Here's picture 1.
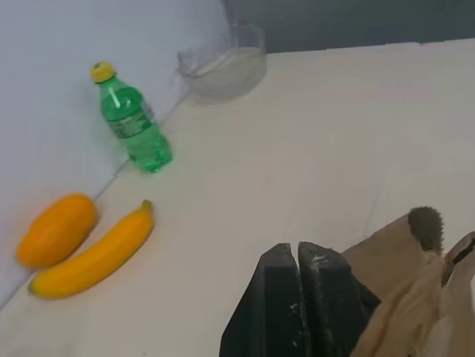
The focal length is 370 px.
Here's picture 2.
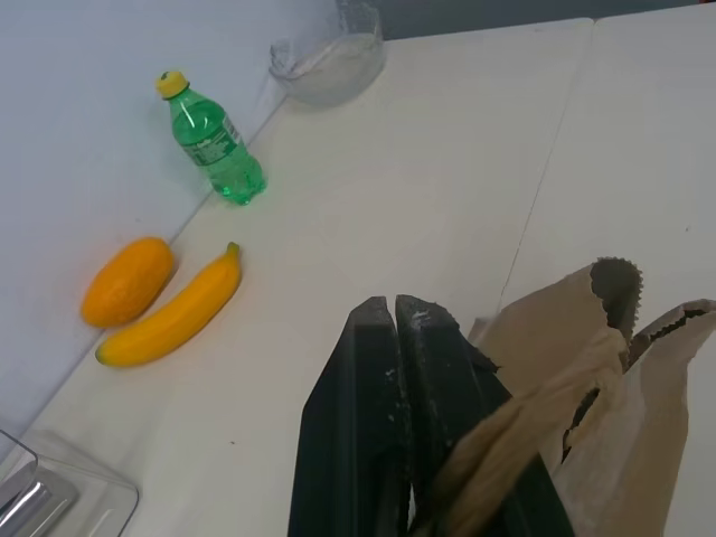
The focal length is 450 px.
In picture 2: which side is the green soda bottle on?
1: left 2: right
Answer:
1
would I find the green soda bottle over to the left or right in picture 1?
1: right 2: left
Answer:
2
